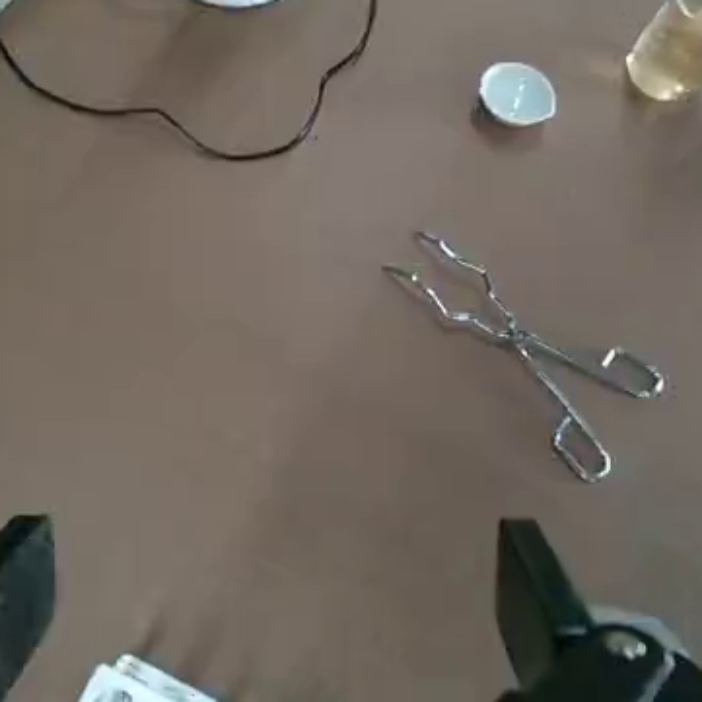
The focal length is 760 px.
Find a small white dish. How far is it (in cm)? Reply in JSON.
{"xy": [520, 98], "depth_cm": 65.7}
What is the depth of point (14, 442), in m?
0.523
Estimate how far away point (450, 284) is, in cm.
60.4
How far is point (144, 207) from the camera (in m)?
0.602
